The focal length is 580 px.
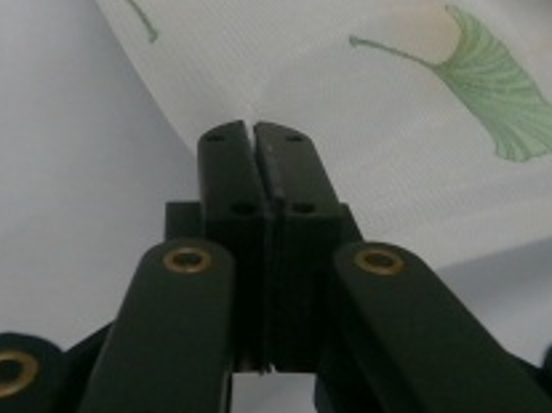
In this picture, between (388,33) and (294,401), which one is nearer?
(294,401)

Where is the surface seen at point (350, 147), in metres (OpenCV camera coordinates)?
(0.022, -0.018, 0.177)

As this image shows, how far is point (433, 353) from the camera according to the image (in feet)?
0.21

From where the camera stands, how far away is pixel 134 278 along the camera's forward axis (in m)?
0.07

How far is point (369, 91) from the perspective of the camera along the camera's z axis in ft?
0.61

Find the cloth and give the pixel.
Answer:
(393, 41)

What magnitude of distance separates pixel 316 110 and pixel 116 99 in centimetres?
6.2

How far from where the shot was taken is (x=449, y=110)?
189mm

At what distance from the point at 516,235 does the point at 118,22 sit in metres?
0.14

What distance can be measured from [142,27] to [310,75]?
0.06 metres

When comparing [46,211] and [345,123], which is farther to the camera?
[345,123]

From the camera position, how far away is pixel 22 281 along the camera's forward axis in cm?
14.6

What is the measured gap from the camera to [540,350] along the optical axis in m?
0.15

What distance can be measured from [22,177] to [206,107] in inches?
2.24

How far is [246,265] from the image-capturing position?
0.292 ft

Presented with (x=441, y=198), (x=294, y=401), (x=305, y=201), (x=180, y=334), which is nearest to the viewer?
(x=180, y=334)

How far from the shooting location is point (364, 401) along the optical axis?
7.8cm

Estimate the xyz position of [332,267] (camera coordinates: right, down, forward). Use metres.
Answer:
(0.007, 0.008, 0.081)
